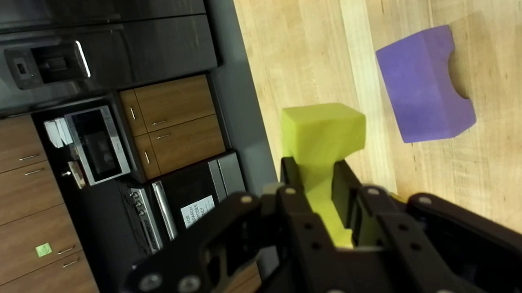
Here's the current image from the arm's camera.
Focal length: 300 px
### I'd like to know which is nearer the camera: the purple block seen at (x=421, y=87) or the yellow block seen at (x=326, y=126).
yellow block

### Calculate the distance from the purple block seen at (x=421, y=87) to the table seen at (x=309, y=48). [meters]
0.156

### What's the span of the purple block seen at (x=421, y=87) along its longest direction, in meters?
0.077

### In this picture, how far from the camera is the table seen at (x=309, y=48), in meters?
0.338

